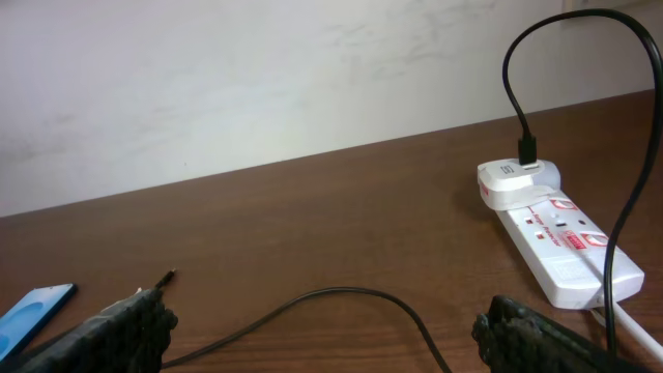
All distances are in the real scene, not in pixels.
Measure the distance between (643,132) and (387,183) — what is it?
348 mm

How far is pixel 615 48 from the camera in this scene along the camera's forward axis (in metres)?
0.53

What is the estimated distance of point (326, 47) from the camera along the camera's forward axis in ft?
1.79

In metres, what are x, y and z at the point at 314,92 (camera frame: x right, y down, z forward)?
(-0.024, -0.161, 0.585)

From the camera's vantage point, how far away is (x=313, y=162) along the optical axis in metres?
0.61

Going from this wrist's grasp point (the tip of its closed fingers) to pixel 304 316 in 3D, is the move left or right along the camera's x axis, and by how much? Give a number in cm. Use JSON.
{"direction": "left", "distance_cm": 2.3}

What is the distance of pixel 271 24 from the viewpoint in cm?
53.5

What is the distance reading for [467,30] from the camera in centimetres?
52.3

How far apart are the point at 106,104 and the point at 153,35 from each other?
0.17 meters

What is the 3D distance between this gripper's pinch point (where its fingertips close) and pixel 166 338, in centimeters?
4.7

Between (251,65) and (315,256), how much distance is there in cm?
35.8

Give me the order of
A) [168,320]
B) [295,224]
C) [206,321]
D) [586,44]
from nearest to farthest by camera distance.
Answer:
[168,320] < [206,321] < [295,224] < [586,44]

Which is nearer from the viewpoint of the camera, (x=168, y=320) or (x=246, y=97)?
(x=168, y=320)

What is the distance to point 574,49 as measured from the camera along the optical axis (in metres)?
0.53

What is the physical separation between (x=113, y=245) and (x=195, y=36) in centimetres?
35.8

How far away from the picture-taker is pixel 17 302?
0.45 meters

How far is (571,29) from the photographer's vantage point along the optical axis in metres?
0.52

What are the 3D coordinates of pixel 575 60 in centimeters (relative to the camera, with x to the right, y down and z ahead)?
(40.0, -20.2, 53.9)

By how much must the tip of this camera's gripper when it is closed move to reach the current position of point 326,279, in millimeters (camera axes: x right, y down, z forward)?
(-1, 62, 253)

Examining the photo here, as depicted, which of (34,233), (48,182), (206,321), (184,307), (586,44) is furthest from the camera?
(48,182)

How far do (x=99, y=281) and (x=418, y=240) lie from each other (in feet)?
1.36

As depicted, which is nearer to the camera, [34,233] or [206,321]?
[206,321]

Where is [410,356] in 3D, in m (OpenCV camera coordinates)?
(0.063, 0.131, 0.256)

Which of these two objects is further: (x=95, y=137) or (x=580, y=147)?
(x=95, y=137)

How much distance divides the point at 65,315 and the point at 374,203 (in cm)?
40.0

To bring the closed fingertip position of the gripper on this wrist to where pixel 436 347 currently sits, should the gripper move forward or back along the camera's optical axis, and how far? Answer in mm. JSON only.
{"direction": "forward", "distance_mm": 162}

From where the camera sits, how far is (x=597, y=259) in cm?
26.0
